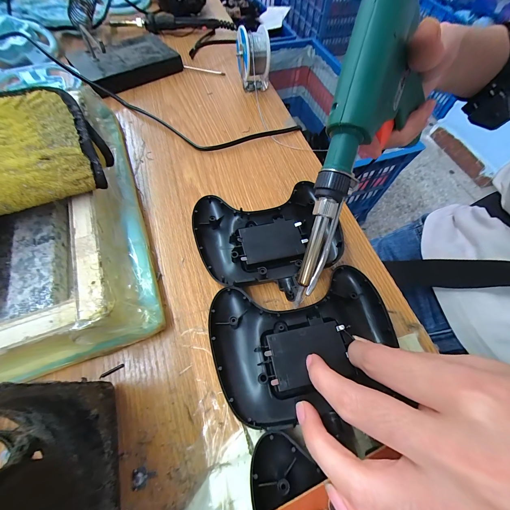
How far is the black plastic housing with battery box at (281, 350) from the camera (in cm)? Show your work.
Endpoints: (209, 342), (399, 343)
Physical size ≈ 13.1 cm
Apparent size = √((399 - 209)² + (343 - 342)²) = 190 px
Focal length ≈ 240 px
Distance = focal length · physical size / apparent size = 240 · 13.1 / 190 = 16.5 cm
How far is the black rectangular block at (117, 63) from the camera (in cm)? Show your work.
Endpoints: (83, 75), (177, 52)
Physical size ≈ 13.4 cm
Apparent size = √((177 - 83)² + (75 - 52)²) = 97 px
Distance = focal length · physical size / apparent size = 240 · 13.4 / 97 = 33.2 cm
